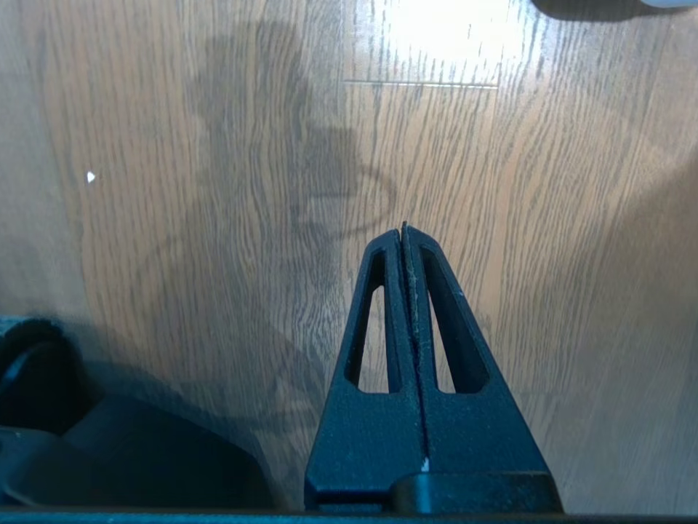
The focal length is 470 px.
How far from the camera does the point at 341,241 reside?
0.43 meters

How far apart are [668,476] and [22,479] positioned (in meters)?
0.68

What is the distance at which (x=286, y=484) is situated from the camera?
0.56m

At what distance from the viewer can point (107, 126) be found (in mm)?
395

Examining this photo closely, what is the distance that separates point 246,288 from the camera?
45.6cm

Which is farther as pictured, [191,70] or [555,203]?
[555,203]

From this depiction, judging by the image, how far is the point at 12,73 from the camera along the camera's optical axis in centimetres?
37.9

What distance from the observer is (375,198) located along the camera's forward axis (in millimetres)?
417

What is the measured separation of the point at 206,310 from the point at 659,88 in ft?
1.50

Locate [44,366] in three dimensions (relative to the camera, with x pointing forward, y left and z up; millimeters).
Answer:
(432, 284, -97)

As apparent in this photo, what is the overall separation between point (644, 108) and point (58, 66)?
0.49 meters

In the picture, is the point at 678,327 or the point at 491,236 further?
the point at 678,327

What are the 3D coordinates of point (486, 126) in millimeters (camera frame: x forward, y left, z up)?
(390, -115, 115)

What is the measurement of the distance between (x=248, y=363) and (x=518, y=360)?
28.8cm

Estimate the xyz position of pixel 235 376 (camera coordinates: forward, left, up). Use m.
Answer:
(0.501, 0.124, -0.122)

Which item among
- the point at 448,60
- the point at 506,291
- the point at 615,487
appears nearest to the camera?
the point at 448,60

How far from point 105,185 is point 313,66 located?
0.699 feet

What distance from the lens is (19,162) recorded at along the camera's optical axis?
0.41 metres

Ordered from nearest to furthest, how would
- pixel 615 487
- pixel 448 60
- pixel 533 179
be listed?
1. pixel 448 60
2. pixel 533 179
3. pixel 615 487

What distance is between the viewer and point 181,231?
0.43 m

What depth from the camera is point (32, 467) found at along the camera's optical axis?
293 millimetres

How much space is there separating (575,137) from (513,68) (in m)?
0.08

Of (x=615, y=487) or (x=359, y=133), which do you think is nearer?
(x=359, y=133)
